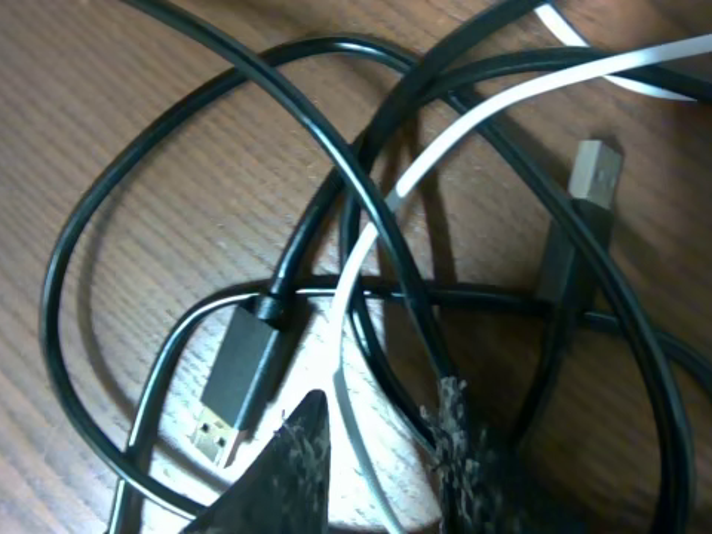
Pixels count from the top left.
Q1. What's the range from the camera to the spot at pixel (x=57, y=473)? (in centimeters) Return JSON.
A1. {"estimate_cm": 13.8}

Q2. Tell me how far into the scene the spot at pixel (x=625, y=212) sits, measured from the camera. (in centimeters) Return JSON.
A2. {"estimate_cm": 10.3}

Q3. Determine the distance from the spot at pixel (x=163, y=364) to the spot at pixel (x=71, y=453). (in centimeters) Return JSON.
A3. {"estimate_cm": 4.2}

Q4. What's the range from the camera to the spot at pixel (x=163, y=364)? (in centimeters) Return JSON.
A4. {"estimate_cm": 12.5}

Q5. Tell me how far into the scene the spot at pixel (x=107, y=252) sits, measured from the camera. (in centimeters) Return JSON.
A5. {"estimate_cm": 13.1}

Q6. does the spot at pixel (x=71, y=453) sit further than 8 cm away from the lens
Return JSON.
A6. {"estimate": true}

